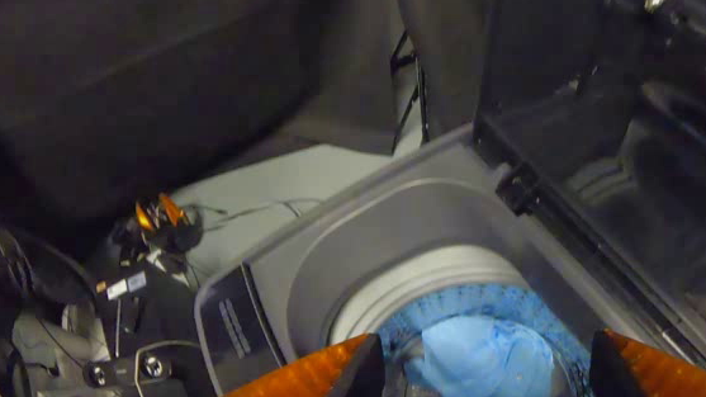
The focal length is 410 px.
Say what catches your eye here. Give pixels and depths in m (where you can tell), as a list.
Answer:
- dark see-through lid [685, 128]
- open washing machine [279, 280]: 0.244 m
- drum [431, 306]
- light blue garment [488, 382]

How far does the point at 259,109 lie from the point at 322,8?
30.3cm

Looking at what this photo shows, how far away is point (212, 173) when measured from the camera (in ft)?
3.465

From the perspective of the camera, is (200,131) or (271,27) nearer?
(271,27)

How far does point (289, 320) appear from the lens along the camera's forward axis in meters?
0.229

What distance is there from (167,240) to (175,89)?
1.227ft

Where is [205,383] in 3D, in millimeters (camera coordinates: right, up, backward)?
(-216, -269, -474)

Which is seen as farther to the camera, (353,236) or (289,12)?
(289,12)

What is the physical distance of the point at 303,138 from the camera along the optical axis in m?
1.012

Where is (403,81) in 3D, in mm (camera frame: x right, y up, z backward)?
(102, 296, -887)

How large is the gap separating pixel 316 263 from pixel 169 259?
74.4 centimetres

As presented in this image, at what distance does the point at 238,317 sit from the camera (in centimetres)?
23.6

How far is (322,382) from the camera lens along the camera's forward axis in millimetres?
117

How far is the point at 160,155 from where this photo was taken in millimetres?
948

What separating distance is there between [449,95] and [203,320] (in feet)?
2.353

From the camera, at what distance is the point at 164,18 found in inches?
27.05

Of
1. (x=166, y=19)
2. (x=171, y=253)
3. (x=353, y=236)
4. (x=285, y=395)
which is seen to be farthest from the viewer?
(x=171, y=253)

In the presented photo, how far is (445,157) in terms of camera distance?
0.269 meters
